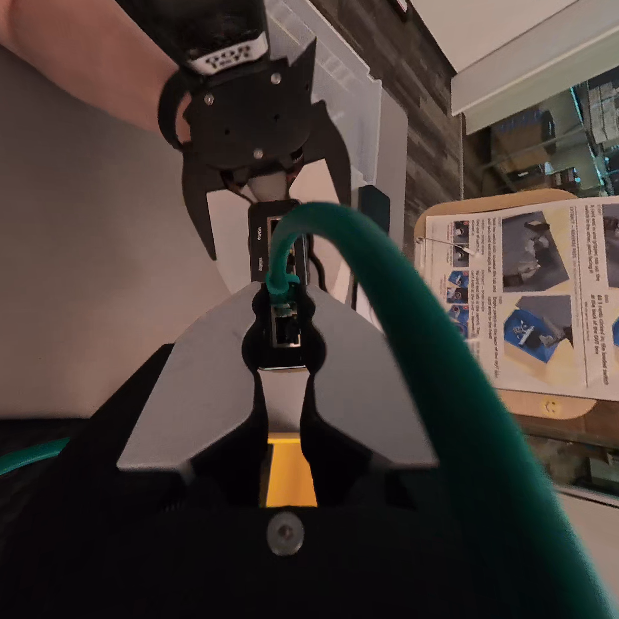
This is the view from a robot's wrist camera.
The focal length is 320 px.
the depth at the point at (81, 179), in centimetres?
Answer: 33.9 centimeters
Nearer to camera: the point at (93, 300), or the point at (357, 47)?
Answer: the point at (93, 300)
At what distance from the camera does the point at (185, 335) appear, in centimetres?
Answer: 9.7 centimeters
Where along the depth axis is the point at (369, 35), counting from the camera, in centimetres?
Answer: 221.0 centimeters
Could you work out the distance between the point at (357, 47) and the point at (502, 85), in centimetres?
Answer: 152.2 centimeters
